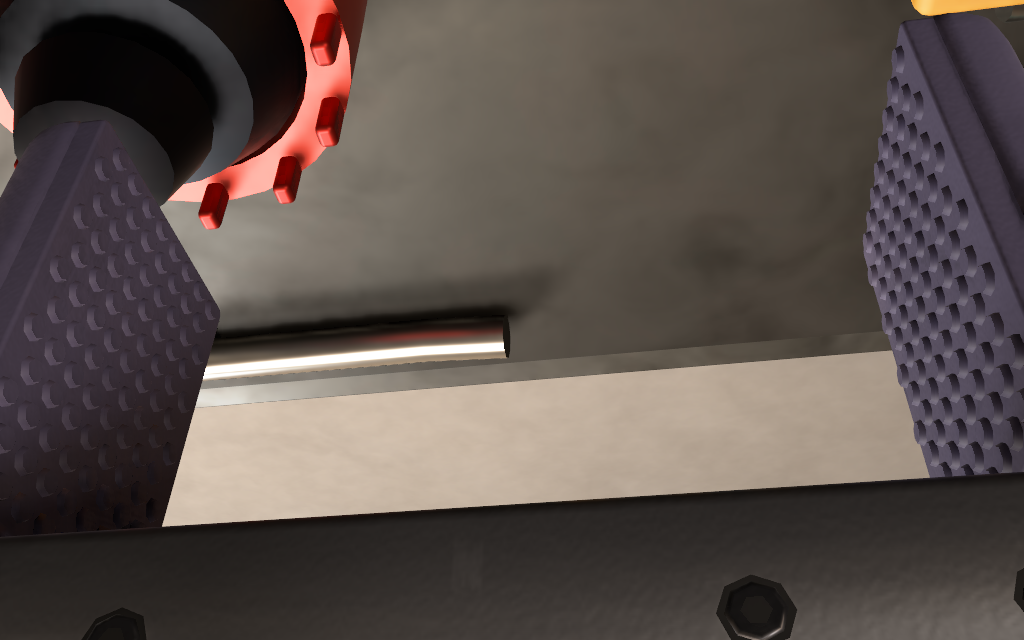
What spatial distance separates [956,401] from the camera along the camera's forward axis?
101mm

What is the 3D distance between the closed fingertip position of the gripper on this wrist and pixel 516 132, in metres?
0.278

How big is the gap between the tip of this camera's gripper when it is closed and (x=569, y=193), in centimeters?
30.0

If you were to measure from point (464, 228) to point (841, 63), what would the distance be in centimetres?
17.3

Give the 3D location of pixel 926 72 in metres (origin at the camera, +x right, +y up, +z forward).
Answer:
(0.044, 0.026, 0.103)

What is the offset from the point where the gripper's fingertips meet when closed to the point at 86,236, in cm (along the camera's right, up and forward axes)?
(-4.9, -0.8, -1.5)

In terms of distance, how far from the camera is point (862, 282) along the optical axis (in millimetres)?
468

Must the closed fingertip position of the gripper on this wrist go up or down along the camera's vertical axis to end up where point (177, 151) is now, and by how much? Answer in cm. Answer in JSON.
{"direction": "up", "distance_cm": 2.6}

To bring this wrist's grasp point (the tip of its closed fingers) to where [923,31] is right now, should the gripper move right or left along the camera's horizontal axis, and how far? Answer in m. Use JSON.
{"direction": "right", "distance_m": 0.046}

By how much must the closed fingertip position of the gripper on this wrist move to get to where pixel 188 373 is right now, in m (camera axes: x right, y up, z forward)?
(-0.044, -0.025, 0.006)

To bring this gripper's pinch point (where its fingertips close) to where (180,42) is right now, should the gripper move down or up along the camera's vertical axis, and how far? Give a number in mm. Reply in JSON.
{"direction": "up", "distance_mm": 56}

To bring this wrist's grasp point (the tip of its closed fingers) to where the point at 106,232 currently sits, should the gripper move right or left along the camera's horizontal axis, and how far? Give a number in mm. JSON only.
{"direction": "left", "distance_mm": 49}

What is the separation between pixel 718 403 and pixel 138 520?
1939 mm

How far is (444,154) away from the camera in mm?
411

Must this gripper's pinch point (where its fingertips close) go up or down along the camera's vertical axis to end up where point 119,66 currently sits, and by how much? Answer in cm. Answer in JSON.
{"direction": "up", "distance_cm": 4.6}

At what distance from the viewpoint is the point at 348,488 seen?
2.278 m

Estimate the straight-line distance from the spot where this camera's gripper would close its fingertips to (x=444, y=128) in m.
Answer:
0.279

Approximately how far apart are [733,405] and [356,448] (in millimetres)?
813

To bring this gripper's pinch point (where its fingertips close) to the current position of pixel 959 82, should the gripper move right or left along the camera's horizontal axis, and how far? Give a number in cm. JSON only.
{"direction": "right", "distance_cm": 4.7}

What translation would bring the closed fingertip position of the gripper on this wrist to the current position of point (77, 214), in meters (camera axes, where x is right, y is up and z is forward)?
(-0.050, -0.005, -0.017)
